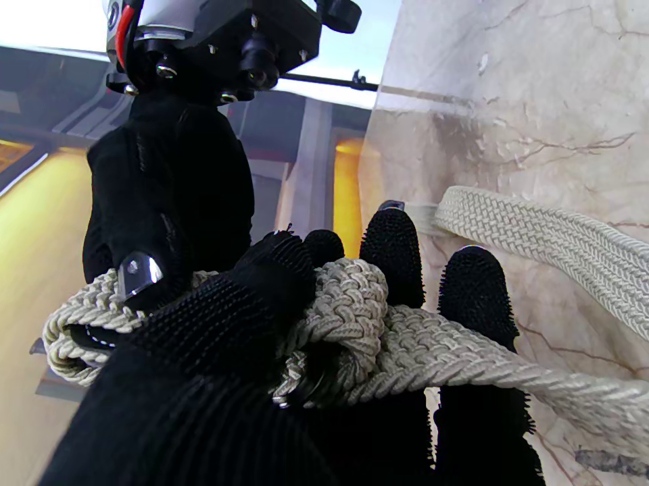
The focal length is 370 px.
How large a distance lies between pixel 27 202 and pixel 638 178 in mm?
750

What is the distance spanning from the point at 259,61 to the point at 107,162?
69 millimetres

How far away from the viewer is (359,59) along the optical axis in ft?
3.049

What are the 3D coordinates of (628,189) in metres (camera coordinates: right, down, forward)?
(0.140, -0.025, 0.181)

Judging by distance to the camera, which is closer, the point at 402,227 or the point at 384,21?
the point at 402,227

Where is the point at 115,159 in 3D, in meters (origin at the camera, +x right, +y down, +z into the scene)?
(-0.068, -0.027, 0.116)

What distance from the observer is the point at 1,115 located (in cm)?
72.6

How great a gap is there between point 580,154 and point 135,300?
23.3cm

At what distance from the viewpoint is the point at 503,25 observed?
316mm

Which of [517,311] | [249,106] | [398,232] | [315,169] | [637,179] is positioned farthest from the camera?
[249,106]

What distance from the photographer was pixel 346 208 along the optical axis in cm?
76.7

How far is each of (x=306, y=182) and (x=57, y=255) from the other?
474mm

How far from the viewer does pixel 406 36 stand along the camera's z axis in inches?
24.15

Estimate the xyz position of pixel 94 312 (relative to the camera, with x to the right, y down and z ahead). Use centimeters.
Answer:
(-6.5, 2.0, 9.9)

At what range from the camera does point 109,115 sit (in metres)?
0.821

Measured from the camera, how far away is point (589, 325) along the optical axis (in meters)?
0.190

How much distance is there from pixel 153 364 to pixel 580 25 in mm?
286

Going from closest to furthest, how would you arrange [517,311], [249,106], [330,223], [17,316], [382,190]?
[517,311], [17,316], [382,190], [330,223], [249,106]

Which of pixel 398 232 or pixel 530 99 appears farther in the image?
pixel 530 99

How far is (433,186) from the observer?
0.414 metres

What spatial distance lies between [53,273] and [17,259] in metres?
0.058

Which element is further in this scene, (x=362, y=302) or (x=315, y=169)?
(x=315, y=169)

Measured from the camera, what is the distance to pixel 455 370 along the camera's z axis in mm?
95
